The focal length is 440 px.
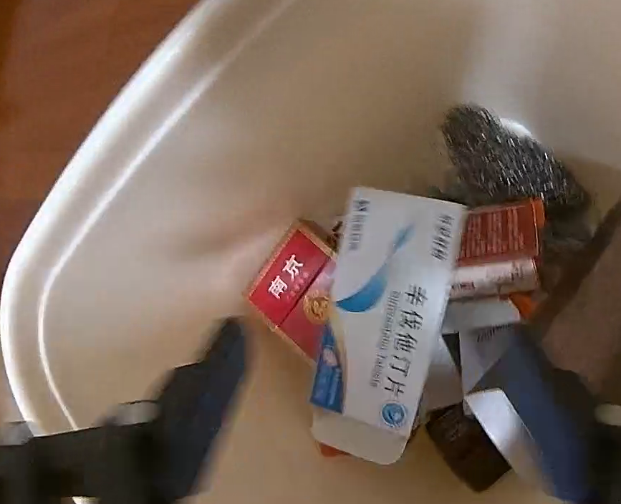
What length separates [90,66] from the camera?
429 millimetres

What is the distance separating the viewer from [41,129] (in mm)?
463

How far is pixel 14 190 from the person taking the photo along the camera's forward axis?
48.5cm

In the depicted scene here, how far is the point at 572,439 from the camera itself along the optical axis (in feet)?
0.222

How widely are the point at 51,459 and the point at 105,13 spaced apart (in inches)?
20.18

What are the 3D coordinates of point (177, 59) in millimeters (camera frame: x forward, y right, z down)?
(95, -33, -45)

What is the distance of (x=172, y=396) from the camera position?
0.281ft

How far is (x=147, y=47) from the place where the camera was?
1.303ft

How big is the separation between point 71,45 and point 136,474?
54.6 cm

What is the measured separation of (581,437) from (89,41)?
561 millimetres

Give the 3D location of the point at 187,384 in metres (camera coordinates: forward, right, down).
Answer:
(0.089, -0.027, 0.028)

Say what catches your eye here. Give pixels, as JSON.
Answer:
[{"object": "cream trash bin", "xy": [256, 29]}, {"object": "small red-brown carton", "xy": [496, 245]}, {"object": "red cigarette pack", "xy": [291, 280]}, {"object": "steel wool scrubber", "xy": [499, 159]}]

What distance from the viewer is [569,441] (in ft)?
0.225

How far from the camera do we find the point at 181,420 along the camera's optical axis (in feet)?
0.260
